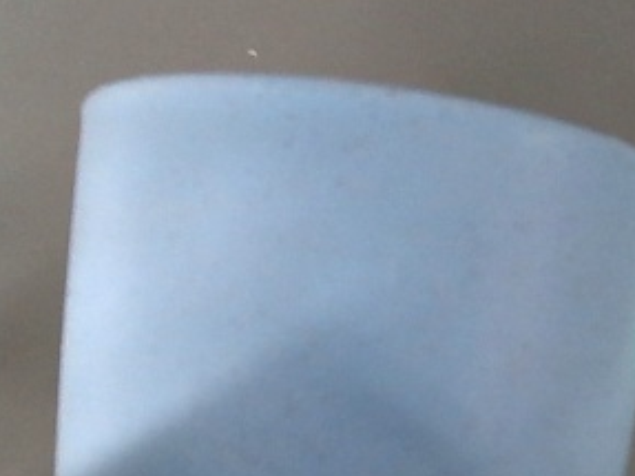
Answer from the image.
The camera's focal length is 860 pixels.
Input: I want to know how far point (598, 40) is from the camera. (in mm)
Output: 483 millimeters
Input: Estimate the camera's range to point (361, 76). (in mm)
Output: 526 millimeters
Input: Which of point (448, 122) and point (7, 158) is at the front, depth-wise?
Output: point (448, 122)
